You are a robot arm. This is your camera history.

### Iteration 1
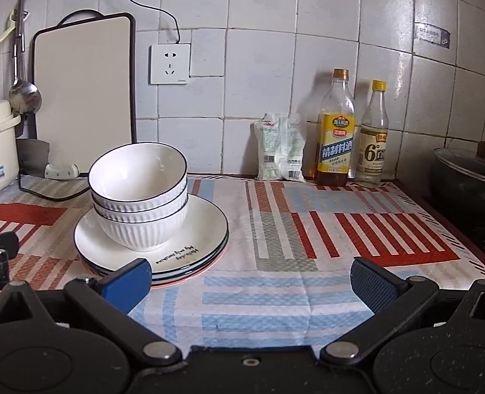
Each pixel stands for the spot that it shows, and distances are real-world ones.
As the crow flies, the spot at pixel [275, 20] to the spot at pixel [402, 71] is 0.335 metres.
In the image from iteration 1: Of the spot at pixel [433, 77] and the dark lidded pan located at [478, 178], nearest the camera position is the dark lidded pan located at [478, 178].
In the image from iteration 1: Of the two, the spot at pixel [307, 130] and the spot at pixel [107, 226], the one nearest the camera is the spot at pixel [107, 226].

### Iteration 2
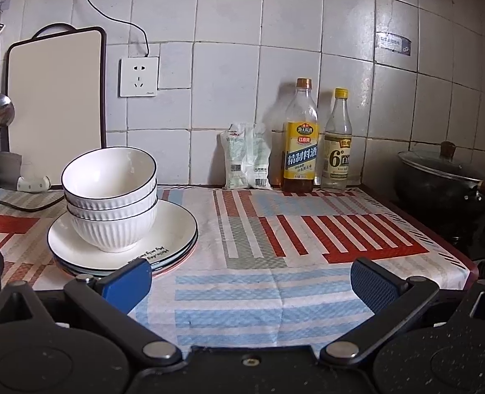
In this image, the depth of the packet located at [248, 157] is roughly 0.708 metres.
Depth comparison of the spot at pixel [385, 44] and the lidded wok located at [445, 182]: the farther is the spot at pixel [385, 44].
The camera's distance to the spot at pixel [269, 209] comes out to 0.628 metres.
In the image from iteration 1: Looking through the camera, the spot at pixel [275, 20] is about 0.584 metres away.
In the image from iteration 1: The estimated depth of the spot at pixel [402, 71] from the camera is 0.641 metres.
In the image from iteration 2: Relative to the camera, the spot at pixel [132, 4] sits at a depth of 0.558 metres.
